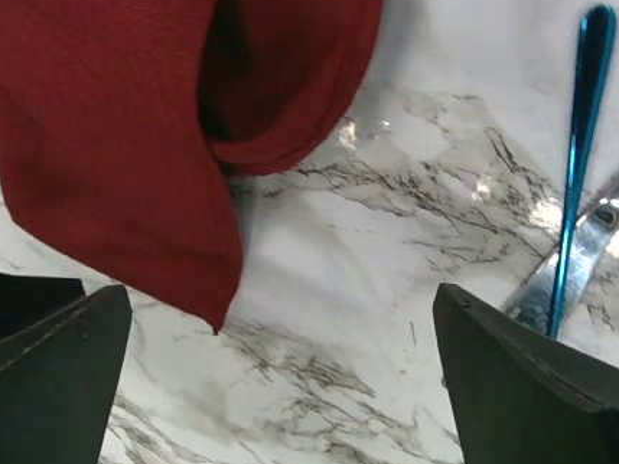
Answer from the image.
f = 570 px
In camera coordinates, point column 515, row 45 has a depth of 20.8cm.
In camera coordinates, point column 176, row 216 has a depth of 26.9cm.
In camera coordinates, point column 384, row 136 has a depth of 24.3cm.
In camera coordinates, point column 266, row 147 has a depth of 21.3cm.
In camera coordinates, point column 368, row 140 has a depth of 24.6cm.
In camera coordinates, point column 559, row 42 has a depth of 20.2cm.
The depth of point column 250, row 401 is 34.6cm.
